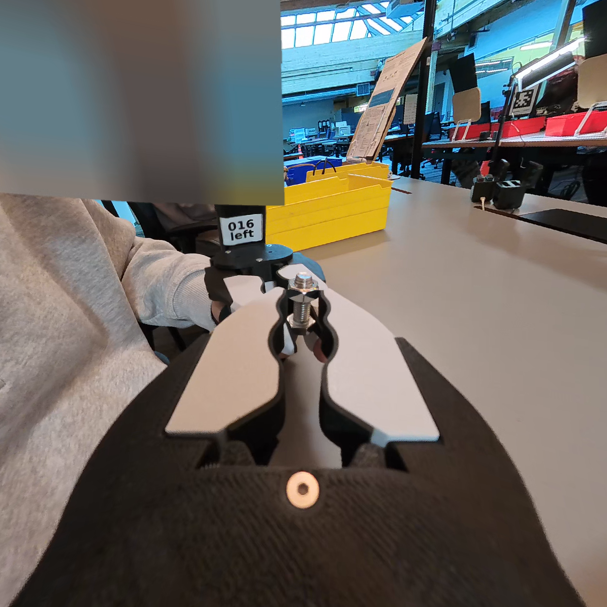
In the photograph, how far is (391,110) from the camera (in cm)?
108.5

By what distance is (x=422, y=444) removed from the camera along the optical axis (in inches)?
2.47

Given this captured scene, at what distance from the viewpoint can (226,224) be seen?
24.2cm

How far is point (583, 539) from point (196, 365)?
0.23 metres

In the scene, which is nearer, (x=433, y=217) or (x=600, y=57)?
(x=433, y=217)

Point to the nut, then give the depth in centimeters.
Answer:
(303, 291), 14.2 centimeters

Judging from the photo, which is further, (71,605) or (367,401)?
(367,401)

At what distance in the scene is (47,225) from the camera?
0.25 m

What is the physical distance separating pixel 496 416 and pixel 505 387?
0.04 metres

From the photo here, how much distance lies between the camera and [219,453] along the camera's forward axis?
0.209 ft

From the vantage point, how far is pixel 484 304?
1.099 feet

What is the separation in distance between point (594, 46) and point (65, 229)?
2.35 meters

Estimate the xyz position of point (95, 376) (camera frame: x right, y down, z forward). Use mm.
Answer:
(-192, 67, 246)

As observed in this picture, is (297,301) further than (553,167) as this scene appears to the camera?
No

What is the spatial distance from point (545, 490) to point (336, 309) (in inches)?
7.43

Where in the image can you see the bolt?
(299, 311)

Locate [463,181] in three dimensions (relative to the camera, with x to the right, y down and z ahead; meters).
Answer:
(1.837, -1.392, 3.050)

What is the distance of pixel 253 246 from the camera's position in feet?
0.88

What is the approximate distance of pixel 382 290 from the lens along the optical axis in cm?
40.0
